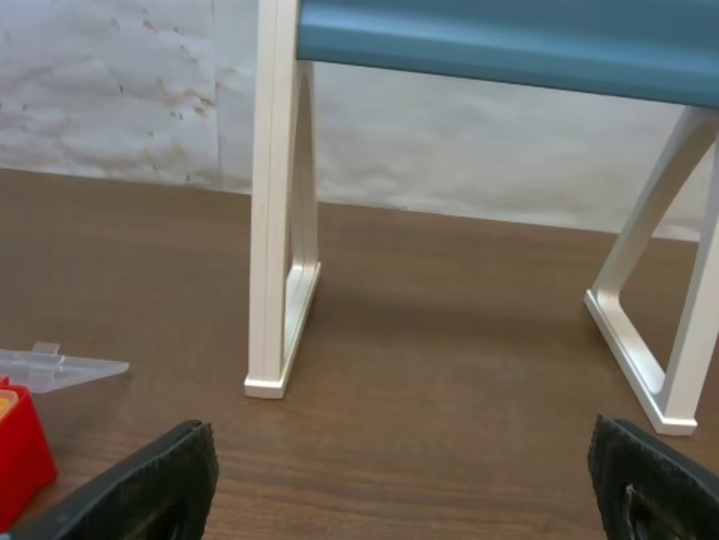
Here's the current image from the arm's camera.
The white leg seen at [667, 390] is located 30.5 centimetres from the end effector's fingertips.
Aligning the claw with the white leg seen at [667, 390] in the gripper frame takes 17.8 centimetres to the right and 15.8 centimetres down.
